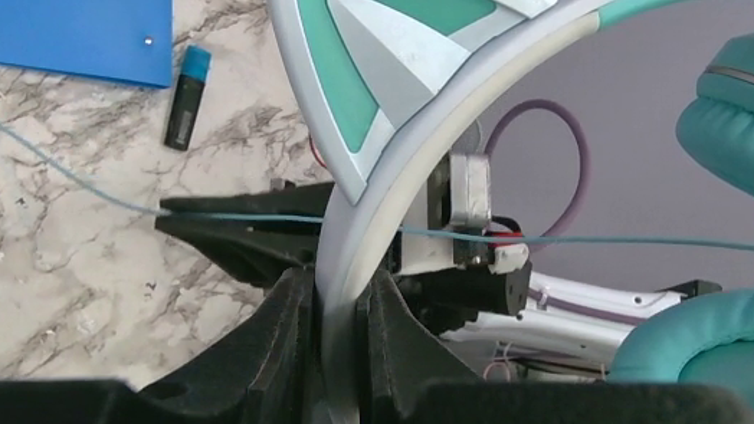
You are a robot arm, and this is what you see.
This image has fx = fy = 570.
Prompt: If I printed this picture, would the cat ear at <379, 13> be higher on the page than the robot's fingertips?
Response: yes

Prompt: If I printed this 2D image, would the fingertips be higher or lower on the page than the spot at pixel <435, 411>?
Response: higher

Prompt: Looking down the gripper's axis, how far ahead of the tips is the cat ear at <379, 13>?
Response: 1.5 centimetres

